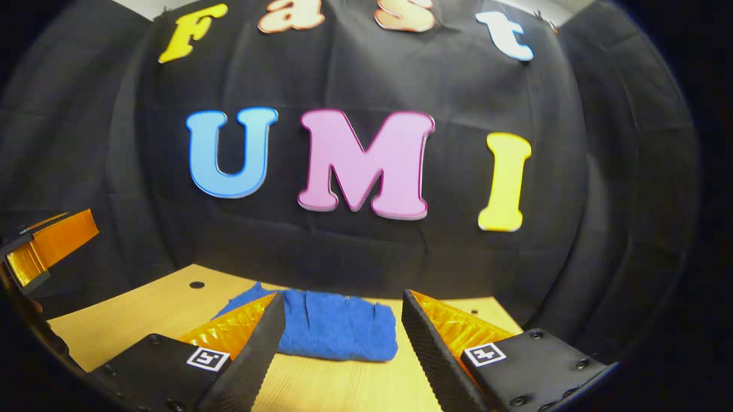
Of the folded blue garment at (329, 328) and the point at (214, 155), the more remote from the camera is the point at (214, 155).
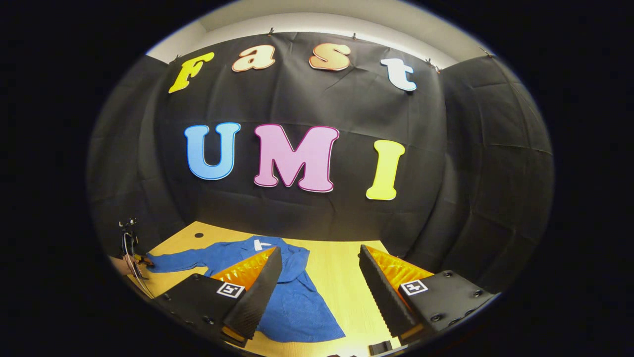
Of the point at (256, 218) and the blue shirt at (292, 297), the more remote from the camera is the point at (256, 218).
